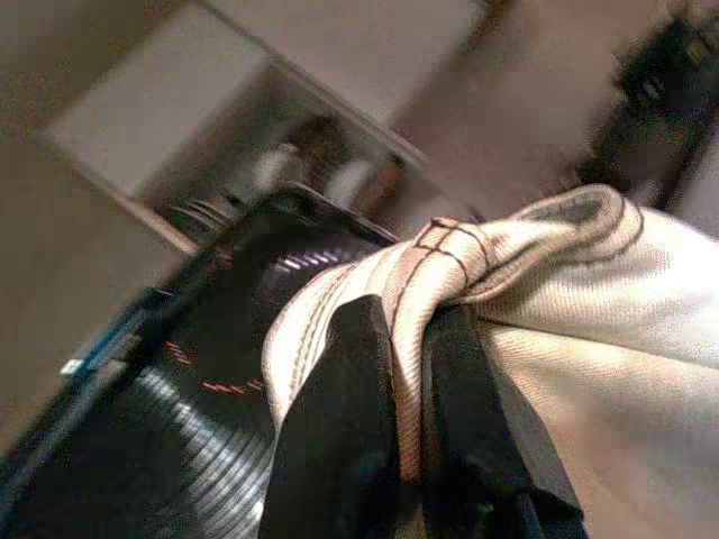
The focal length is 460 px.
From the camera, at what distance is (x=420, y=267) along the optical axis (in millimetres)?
83

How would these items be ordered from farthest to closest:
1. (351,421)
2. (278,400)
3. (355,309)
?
(278,400) > (355,309) > (351,421)

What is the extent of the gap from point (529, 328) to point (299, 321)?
6.2 cm

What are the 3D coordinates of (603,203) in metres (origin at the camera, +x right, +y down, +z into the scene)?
(0.045, -0.012, 0.085)

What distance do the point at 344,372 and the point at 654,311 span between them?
6.4cm

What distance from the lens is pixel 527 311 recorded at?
0.09m

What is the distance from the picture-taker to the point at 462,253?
8.4 cm

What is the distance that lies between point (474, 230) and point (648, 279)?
0.04 metres

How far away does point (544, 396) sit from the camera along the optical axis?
9.8 cm

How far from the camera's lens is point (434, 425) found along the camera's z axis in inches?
2.64

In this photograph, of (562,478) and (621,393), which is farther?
(621,393)

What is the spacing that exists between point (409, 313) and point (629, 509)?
0.07 meters

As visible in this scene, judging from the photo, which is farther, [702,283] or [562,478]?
[702,283]

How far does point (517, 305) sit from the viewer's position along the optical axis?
93 millimetres

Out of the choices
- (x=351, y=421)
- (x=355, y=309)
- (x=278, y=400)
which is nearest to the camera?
(x=351, y=421)

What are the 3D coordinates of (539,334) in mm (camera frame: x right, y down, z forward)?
(37, 14, 97)

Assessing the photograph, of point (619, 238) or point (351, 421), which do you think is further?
point (619, 238)

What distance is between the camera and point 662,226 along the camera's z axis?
87 millimetres

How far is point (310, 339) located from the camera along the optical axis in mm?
118

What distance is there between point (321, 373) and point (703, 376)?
0.08 m

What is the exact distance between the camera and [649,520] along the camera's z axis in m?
0.10

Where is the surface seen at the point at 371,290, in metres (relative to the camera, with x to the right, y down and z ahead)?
(0.002, 0.004, 0.095)

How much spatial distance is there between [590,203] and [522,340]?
3.1 centimetres
